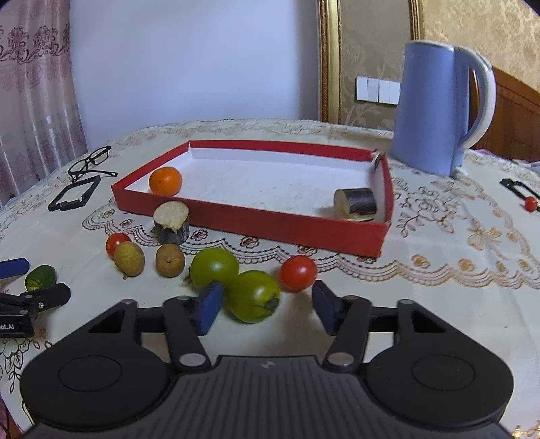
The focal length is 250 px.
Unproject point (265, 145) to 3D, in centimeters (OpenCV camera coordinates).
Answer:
(-0.3, -12.1, 37.1)

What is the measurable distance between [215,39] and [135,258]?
38.46 inches

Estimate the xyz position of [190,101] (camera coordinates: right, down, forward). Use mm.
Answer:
(-322, -520, 935)

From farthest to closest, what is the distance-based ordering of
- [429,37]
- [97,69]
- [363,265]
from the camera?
[97,69]
[429,37]
[363,265]

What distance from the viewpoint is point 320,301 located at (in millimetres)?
114

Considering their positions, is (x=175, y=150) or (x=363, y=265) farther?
(x=175, y=150)

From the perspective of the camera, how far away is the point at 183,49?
813mm

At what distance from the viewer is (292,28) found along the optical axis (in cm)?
74.2

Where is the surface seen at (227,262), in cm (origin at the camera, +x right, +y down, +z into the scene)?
(-2.7, 2.5, 16.8)

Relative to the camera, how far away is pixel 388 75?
2.366 ft

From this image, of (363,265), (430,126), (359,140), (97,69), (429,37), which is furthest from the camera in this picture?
(97,69)

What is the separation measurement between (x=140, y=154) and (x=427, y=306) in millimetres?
570

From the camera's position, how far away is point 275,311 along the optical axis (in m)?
0.163

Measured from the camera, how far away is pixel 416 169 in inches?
14.46

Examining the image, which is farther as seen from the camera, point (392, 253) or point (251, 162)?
point (251, 162)

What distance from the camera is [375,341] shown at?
126mm

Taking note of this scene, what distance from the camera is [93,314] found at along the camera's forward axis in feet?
0.504

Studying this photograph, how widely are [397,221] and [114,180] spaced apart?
43.6 cm

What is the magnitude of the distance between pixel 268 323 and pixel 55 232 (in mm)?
309

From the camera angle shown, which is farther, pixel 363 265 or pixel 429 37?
pixel 429 37

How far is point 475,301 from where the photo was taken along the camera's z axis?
0.474 feet

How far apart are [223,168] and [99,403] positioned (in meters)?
0.359

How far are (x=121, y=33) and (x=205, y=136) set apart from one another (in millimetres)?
875
